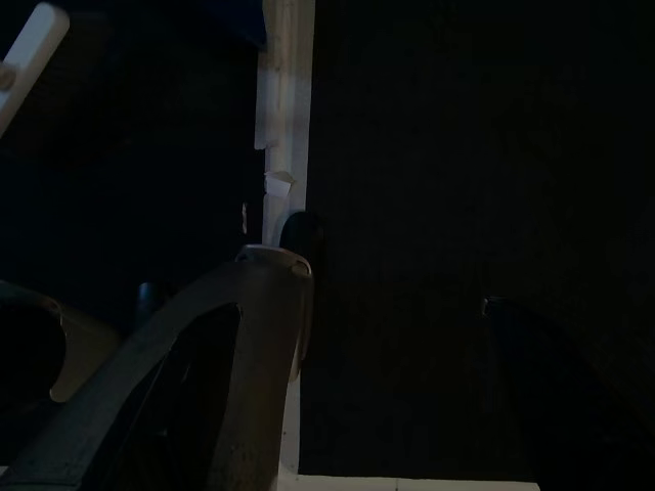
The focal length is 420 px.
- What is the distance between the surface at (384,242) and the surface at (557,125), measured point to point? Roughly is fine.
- 12 inches
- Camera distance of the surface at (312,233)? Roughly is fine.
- 23 inches
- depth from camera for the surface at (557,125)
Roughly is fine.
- 23 inches
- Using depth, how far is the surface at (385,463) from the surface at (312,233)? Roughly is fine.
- 14 inches
